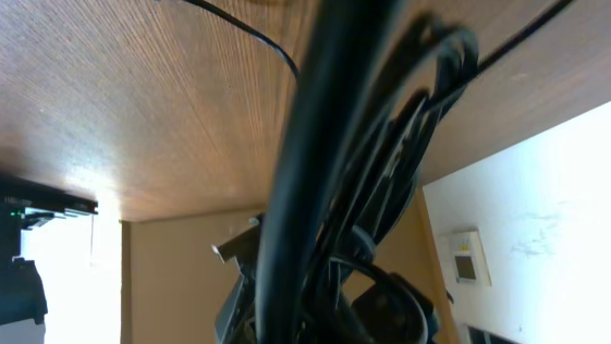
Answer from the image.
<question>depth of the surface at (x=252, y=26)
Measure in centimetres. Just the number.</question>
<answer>19.8</answer>
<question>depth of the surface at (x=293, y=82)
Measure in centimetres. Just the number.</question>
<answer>27.2</answer>
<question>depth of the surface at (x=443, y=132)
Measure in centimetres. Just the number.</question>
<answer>47.1</answer>
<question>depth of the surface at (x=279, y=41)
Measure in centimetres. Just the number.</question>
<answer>21.6</answer>
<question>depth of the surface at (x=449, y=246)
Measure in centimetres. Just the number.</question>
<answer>90.4</answer>
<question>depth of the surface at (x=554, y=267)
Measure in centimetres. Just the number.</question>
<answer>57.1</answer>
